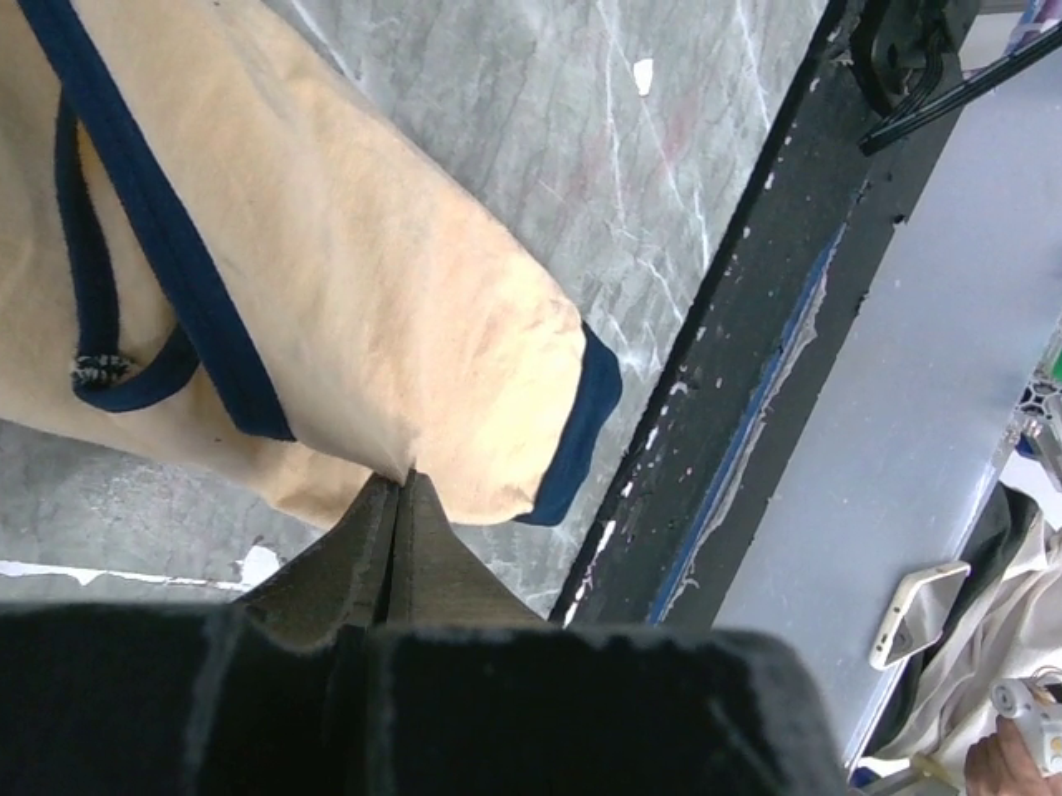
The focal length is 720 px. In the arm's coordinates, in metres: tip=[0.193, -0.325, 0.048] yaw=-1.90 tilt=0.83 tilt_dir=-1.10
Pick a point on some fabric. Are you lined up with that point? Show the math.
Fabric: pixel (326, 310)
Spot straight below the gripper: (317, 431)
Error right in the image ≈ -0.015 m
Error up in the image ≈ 0.038 m
Image right, in the arm's axes = (cos(yaw), sin(yaw)) = (cos(-1.90), sin(-1.90)) = (-0.323, -0.946)
Image up, in the arm's axes = (-sin(yaw), cos(yaw)) = (0.946, -0.323)
Move = error right × image right + error up × image up = -0.015 × (-0.323, -0.946) + 0.038 × (0.946, -0.323) = (0.041, 0.002) m
Target = tip + move = (0.193, -0.325) + (0.041, 0.002) = (0.234, -0.323) m
Distance to move = √(0.041² + 0.002²) = 0.041 m
Lined up (within 0.02 m)? 0.041 ≥ 0.02, so no
